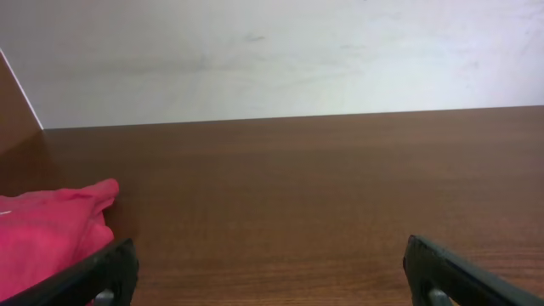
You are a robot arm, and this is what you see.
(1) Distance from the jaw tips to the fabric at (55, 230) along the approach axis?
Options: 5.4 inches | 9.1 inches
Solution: 5.4 inches
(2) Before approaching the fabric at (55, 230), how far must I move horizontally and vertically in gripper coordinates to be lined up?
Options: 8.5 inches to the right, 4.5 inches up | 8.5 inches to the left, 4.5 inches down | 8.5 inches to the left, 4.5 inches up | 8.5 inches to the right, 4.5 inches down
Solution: 8.5 inches to the left, 4.5 inches down
